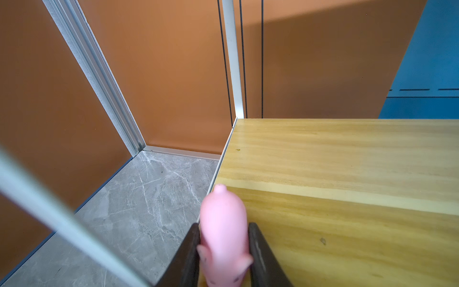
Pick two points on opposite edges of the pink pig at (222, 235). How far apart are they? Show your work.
Actual size: about 2.4 cm
Edges: (201, 239), (247, 232)
Size in pixels = sqrt((247 - 201)^2 + (239 - 232)^2) = 47 px
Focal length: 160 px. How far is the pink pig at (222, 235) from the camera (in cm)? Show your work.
Depth = focal length * actual size / size in pixels = 160 * 2.4 / 47 = 8.2 cm
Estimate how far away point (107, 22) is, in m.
0.354
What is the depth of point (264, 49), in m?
0.287
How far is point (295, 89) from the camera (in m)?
0.308
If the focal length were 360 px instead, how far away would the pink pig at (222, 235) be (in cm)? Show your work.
Depth = focal length * actual size / size in pixels = 360 * 2.4 / 47 = 18.4 cm
